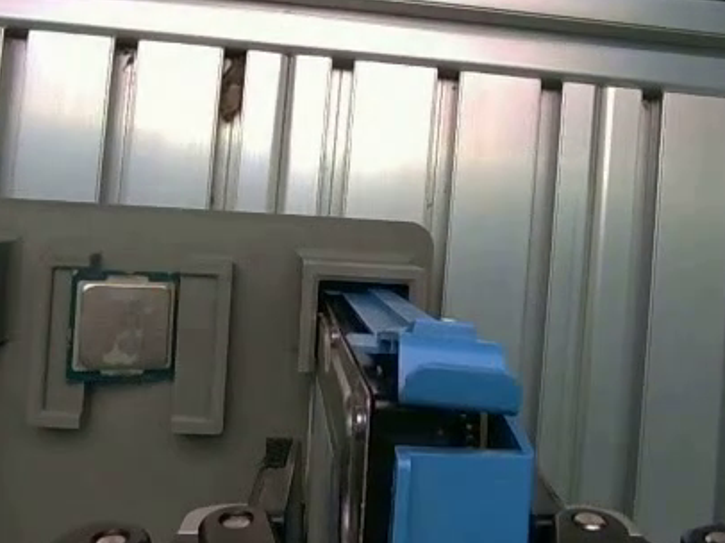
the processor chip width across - 3.3 centimetres
